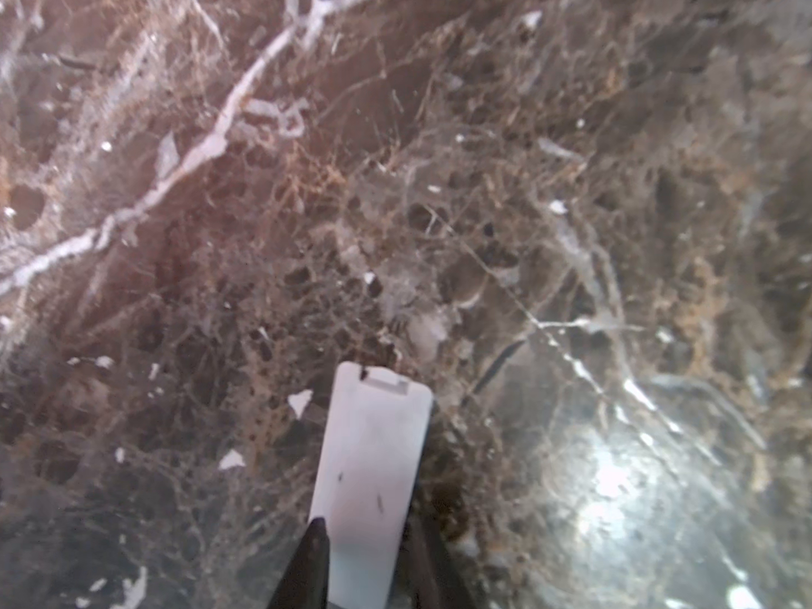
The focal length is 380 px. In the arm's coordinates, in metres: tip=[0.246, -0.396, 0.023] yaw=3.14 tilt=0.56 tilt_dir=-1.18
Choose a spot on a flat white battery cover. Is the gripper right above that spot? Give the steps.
Flat white battery cover: pixel (368, 463)
Where the gripper would land: (366, 530)
Offset right in the image ≈ 0.001 m
Offset up in the image ≈ 0.016 m
Image right, in the arm's axes = (cos(yaw), sin(yaw)) = (cos(3.14), sin(3.14)) = (-1.000, 0.002)
Image up, in the arm's axes = (-sin(yaw), cos(yaw)) = (-0.002, -1.000)
Move = offset right × image right + offset up × image up = 0.001 × (-1.000, 0.002) + 0.016 × (-0.002, -1.000) = (-0.001, -0.016) m
New position = tip + move = (0.246, -0.396) + (-0.001, -0.016) = (0.245, -0.412) m
Distance to move = √((-0.001)² + (-0.016)²) = 0.016 m
Lined up (within 0.02 m)? 0.016 < 0.02, so yes
